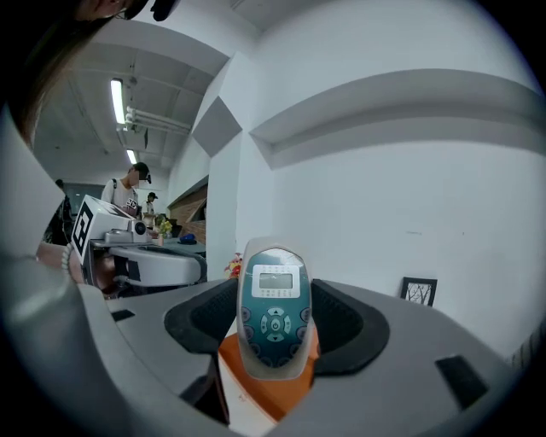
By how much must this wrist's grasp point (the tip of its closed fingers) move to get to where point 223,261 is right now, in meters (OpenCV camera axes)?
(-0.255, 0.173, 0.503)

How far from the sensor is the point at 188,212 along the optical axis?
1978mm

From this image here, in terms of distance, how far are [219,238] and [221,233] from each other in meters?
0.037

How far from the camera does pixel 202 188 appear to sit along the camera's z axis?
4.766 feet

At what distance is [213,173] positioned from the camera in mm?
738

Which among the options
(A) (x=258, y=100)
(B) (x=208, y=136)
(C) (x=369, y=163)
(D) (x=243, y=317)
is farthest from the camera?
(B) (x=208, y=136)

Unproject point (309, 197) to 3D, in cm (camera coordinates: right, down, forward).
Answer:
(14.3, -8.1, 51.8)

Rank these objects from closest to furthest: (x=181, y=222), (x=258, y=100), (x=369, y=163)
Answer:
(x=369, y=163)
(x=258, y=100)
(x=181, y=222)

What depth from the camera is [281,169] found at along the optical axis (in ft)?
2.035

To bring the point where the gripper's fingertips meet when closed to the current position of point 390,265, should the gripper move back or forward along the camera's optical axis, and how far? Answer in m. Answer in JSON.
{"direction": "forward", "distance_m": 0.203}

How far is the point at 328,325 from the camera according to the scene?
2.39 inches

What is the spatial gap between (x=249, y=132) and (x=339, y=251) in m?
0.647

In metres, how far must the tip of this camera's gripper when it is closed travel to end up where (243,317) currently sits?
0.039

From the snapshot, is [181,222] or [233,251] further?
[181,222]

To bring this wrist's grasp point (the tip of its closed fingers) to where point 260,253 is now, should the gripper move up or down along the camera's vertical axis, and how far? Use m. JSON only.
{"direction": "up", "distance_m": 0.025}

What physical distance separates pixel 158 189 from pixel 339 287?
619.9 centimetres

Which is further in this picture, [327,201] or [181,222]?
[181,222]

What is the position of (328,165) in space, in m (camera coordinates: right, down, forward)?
(0.209, -0.205, 0.464)

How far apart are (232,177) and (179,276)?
53.2cm

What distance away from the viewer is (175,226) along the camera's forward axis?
2.093 meters

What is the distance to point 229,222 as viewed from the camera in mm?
558

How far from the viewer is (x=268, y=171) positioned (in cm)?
64.6

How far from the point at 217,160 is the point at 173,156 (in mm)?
4352

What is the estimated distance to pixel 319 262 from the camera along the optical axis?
47.5cm

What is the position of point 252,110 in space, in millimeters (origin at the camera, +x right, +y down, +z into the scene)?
(-114, -541, 537)

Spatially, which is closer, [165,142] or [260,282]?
[260,282]

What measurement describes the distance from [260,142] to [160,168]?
5846 mm
